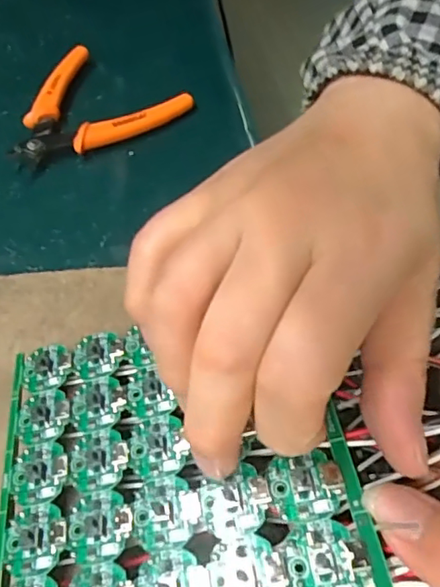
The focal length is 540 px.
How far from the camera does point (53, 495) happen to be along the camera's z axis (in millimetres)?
185

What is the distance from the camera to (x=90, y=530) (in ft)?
0.576

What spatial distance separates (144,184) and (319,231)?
0.557ft

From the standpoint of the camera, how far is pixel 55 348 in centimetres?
22.2

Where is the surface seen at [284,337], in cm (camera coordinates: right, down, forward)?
(1.6, 1.1, 14.3)

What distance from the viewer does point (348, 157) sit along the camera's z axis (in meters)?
0.175

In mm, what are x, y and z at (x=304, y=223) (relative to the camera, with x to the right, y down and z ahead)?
(24, -20, 155)

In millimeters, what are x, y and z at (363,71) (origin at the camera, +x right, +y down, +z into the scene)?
(56, -87, 211)

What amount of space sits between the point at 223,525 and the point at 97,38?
357mm

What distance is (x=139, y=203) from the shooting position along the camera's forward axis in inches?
11.37

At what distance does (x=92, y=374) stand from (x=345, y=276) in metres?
0.112

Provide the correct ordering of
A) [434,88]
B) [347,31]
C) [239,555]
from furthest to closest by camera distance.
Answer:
[347,31] > [434,88] > [239,555]

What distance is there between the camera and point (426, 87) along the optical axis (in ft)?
0.684

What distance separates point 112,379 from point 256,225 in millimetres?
91

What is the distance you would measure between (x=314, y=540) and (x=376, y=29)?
0.673 feet

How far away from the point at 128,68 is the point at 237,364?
29.6 cm

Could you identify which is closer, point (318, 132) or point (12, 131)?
point (318, 132)

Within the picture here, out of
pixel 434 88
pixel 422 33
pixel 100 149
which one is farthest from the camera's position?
pixel 100 149

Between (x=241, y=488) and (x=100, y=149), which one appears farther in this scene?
(x=100, y=149)

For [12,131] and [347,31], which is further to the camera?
[12,131]

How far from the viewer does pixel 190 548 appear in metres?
0.167

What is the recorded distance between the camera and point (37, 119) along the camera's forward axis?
311 millimetres

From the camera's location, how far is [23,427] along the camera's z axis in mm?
204
